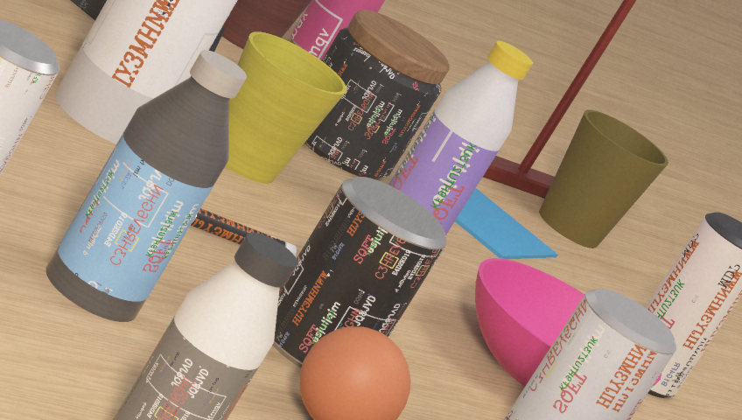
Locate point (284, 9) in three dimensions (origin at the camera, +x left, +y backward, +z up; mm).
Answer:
(68, -2199, 159)

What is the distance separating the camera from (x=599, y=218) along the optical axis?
7.309ft

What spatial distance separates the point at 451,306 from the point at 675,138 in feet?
2.724

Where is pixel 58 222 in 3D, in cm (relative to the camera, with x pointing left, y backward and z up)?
(19.1, -169.4, -0.8)

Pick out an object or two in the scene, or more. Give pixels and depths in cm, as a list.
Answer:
- cup (599, 178): 221.2 cm
- bottle (214, 339): 140.6 cm

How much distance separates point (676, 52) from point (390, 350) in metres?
1.522

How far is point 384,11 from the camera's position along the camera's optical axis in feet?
8.374

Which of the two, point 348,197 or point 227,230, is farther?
point 227,230

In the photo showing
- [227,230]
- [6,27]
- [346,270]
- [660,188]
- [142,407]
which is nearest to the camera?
[142,407]

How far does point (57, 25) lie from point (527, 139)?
1.825 ft

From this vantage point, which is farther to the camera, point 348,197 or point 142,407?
point 348,197

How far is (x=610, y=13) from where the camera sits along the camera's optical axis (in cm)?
307.0

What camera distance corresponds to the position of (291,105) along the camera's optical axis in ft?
6.299

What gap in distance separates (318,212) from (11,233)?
37.0 centimetres

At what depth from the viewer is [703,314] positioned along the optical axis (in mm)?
1982

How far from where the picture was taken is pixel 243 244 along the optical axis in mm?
1411

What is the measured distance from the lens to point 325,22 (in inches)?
89.58

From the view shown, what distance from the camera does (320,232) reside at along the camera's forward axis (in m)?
1.690
